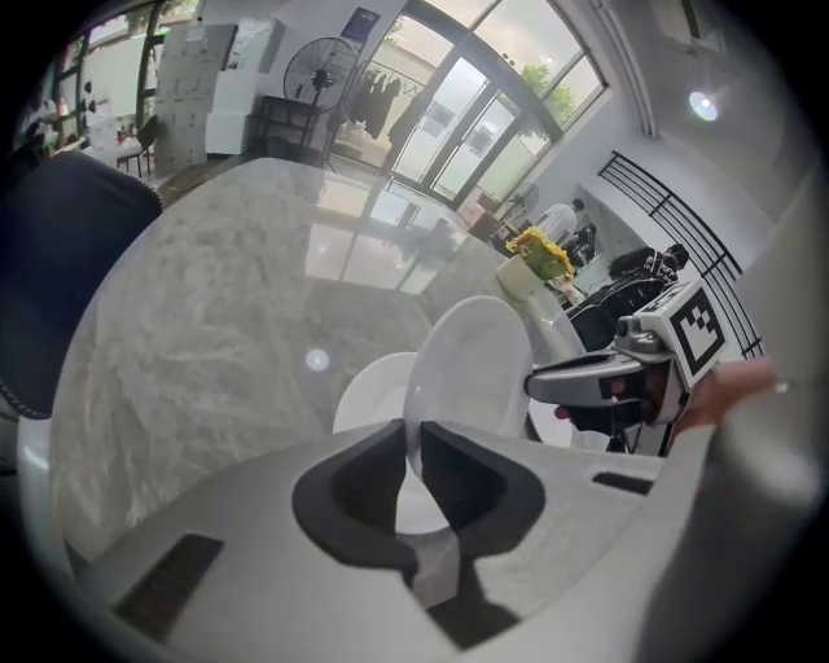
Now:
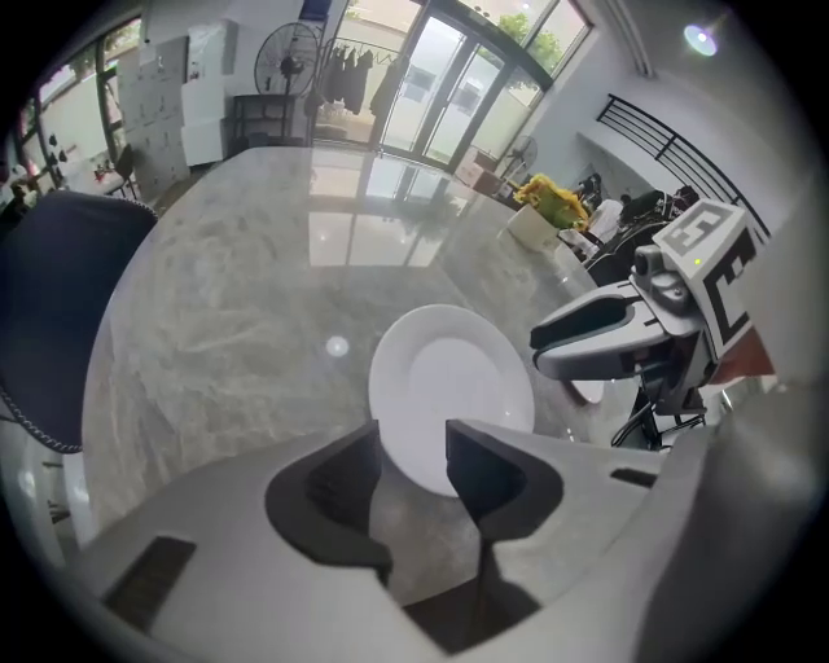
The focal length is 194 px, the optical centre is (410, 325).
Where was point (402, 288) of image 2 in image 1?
[381, 328]
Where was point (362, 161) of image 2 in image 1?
[371, 185]
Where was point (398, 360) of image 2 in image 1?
[364, 402]
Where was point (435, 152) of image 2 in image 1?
[442, 187]
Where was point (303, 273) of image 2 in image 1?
[288, 301]
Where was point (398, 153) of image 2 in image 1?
[407, 182]
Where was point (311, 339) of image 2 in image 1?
[285, 368]
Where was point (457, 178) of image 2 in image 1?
[459, 215]
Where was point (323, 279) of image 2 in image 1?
[306, 309]
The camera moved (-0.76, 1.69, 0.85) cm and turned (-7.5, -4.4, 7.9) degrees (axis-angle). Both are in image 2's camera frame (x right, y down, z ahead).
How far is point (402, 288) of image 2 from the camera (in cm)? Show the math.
Match in image 1: (381, 328)
Lens distortion: small
With the camera's turn undone = (381, 328) rotated by (7.5, 4.4, -7.9) degrees = (395, 306)
Shift in y = 306 - 288 = 18 px
Pixels from centre = 306 - 325 = -19 px
Depth = (focal length * move down - pixels from centre * move ahead) / shift = (194 * 1.69 - (-19) * 0.85) / 18 = (327.86 - (-16.15)) / 18 = 344.01 / 18 = 19.1 cm
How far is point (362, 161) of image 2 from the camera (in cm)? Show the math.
Match in image 1: (371, 185)
Lens distortion: too large to triangulate
Depth: about 34.0 cm
